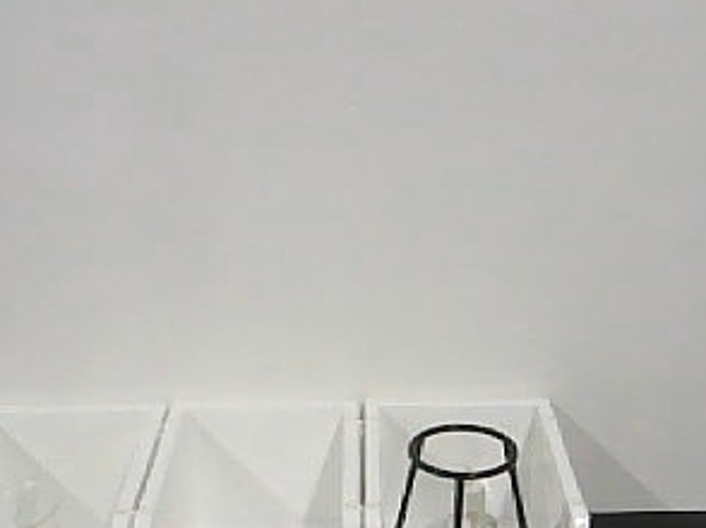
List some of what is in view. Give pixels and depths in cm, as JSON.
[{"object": "glass beaker with yellow rod", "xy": [18, 526], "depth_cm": 98.9}, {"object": "black wire tripod stand", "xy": [507, 466], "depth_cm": 98.8}]
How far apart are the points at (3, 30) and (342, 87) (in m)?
0.25
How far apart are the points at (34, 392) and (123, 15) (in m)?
0.31
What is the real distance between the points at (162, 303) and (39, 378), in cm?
12.1
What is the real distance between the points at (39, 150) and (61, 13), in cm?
10.2
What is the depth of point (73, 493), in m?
0.99
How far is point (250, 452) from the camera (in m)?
0.98
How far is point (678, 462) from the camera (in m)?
1.01
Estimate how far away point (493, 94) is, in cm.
88.3
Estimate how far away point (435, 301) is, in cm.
95.0
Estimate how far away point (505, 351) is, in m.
0.97
